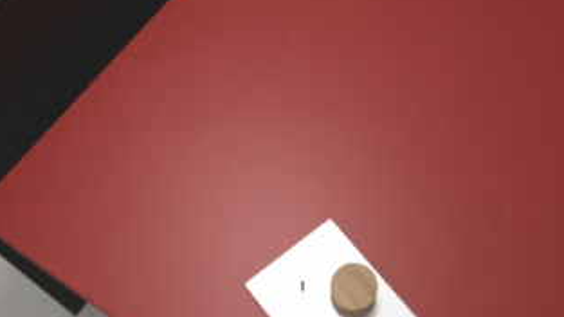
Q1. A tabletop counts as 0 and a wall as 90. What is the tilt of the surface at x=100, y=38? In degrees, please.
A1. 90

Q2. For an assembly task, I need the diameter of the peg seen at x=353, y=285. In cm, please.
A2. 5.4

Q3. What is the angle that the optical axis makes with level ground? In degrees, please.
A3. 64

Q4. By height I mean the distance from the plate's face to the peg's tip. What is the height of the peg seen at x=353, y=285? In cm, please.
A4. 4.4

